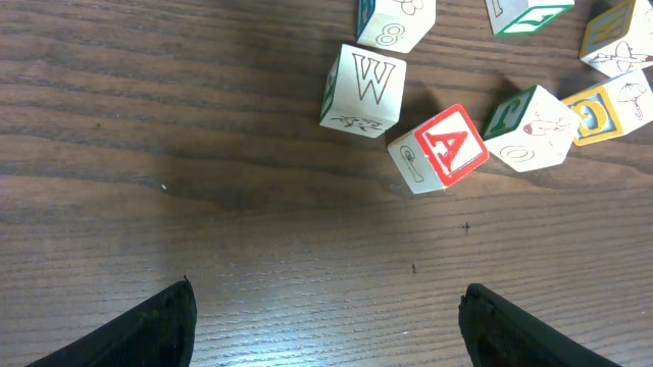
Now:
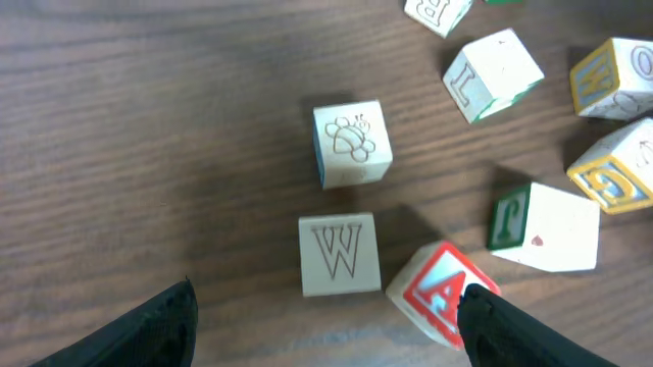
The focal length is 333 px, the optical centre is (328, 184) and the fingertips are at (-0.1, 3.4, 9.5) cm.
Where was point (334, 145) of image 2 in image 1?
out of view
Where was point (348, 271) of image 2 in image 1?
[375, 98]
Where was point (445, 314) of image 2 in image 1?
[443, 158]
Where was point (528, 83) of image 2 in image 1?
[561, 4]
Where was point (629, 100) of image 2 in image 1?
[627, 53]
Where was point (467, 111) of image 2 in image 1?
[497, 22]
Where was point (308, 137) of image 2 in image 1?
out of view
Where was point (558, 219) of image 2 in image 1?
[548, 118]
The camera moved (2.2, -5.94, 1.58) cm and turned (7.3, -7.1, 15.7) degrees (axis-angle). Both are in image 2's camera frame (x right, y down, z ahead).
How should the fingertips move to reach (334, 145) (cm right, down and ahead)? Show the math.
Same point in image 1: out of view, so can't triangulate
Estimated depth: about 14.4 cm
Right of the camera = (x - centre x) * depth / focal length = (334 - 328) * 14.4 / 333 = 0.3 cm
Down from the camera = (y - centre y) * depth / focal length = (145 - 184) * 14.4 / 333 = -1.7 cm
From the fingertips = (right, down, depth) - fingertips = (0.3, -1.7, 14.4) - (-0.1, 3.4, 9.5) = (0.4, -5.1, 4.9) cm
Would closing now pinch that exact spot? no
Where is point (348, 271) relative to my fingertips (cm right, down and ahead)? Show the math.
Same point in image 1: (375, 98)
Lens distortion: small
Without the rotation = (375, 98) rotated by (-7.3, 7.1, -15.7) degrees = (396, 125)
Parallax in y = 125 - 271 = -146 px
Pixels from centre = 125 - 184 = -59 px
Depth = (focal length * move down - pixels from centre * move ahead) / parallax = (333 * (-5.94) - (-59) * 1.58) / (-146) = (-1978.02 - (-93.22)) / (-146) = -1884.8 / (-146) = 12.9 cm
Right of the camera = (x - centre x) * depth / focal length = (348 - 328) * 12.9 / 333 = 0.8 cm
Down from the camera = (y - centre y) * depth / focal length = (271 - 184) * 12.9 / 333 = 3.4 cm
From the fingertips = (right, down, depth) - fingertips = (0.8, 3.4, 12.9) - (-0.1, 3.4, 9.5) = (0.9, 0.0, 3.4) cm
Would closing now pinch that exact spot? no
